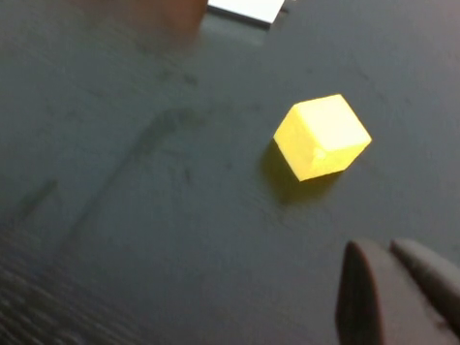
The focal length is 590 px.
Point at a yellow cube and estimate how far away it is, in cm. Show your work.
Position in the image: (322, 136)
Endpoints: (286, 159), (354, 113)
Size in pixels = √((354 − 286)² + (159 − 113)²) = 82 px
True size ≈ 5.0 cm
Depth = focal length × true size / size in pixels = 590 × 5.0 / 82 = 36.0 cm
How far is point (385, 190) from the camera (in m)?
0.38
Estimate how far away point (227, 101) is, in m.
0.40
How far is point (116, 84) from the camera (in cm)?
38.5
